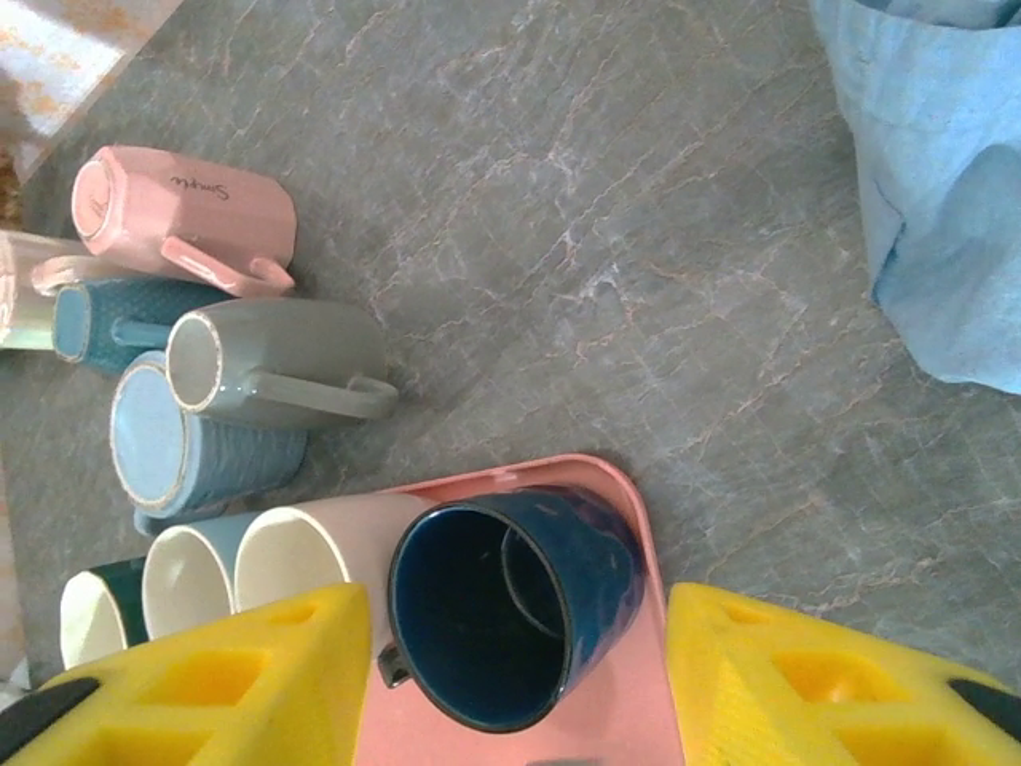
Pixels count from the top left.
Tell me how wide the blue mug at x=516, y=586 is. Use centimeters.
9.4cm.
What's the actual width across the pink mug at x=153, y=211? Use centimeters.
7.5cm.
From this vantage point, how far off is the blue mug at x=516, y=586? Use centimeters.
32.2cm.
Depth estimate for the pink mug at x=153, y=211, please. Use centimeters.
35.8cm.
